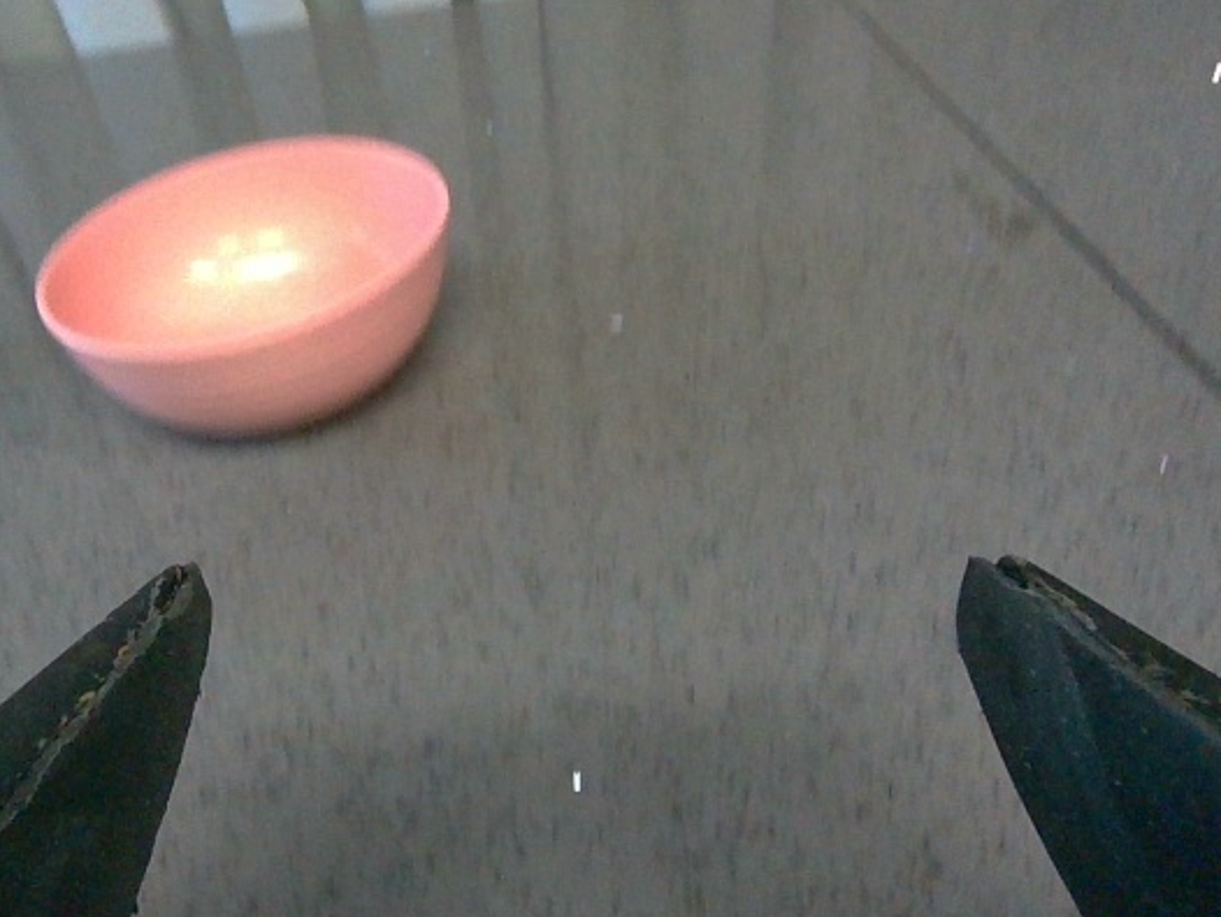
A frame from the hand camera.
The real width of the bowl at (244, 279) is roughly 117 millimetres.
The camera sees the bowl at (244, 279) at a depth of 367 millimetres.
